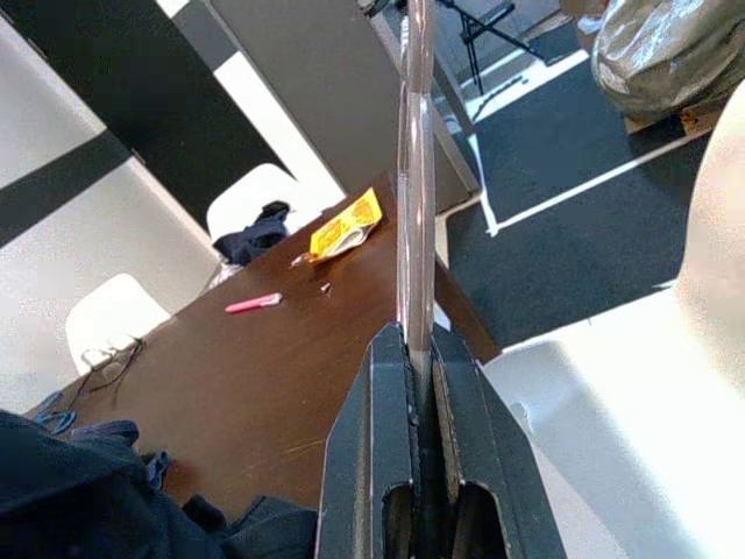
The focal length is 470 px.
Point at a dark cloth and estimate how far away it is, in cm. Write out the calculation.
Pixel: (241, 247)
Opposite edges: (226, 257), (288, 212)
Size in pixels = √((288 - 226)² + (257 - 212)²) = 77 px
True size ≈ 18.8 cm
Depth = focal length · true size / size in pixels = 470 · 18.8 / 77 = 114.8 cm
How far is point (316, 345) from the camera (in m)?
0.482
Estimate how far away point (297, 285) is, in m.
0.637
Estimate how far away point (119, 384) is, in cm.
78.6
